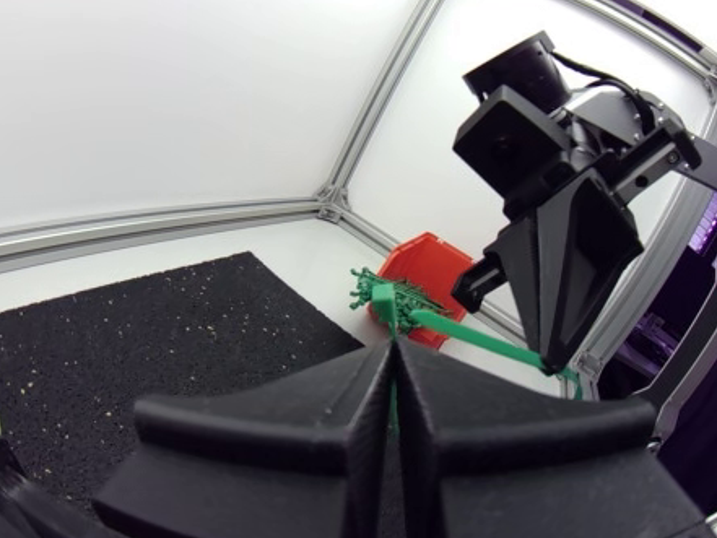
- nearer of the point at (252,216) and the point at (166,251): point at (166,251)
- nearer of the point at (389,347) and the point at (275,182): point at (389,347)
- nearer of the point at (309,60) and the point at (537,275): point at (537,275)
- sensor-to-point at (152,122) distance (mm): 427
